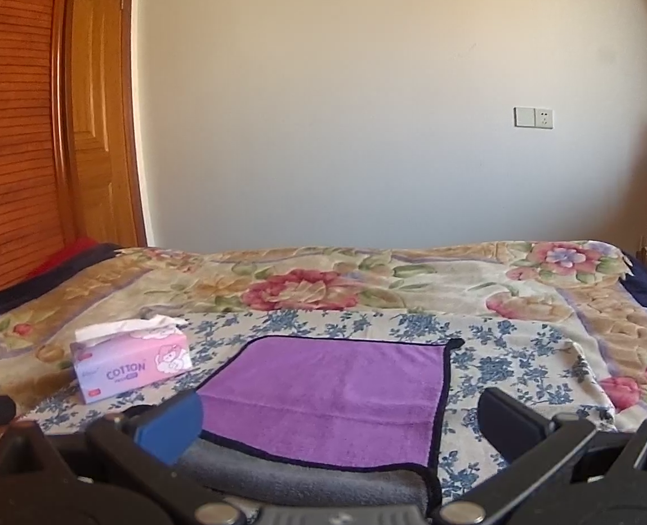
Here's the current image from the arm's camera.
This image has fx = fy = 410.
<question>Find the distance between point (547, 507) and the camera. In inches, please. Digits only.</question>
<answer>1.9</answer>
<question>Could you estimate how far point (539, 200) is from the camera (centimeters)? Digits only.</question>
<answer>160.6</answer>
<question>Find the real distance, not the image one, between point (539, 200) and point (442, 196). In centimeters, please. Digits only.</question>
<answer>42.8</answer>
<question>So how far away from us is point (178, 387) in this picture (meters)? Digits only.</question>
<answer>0.481</answer>
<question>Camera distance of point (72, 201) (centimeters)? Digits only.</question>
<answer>105.6</answer>
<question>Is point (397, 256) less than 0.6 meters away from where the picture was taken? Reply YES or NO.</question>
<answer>NO</answer>
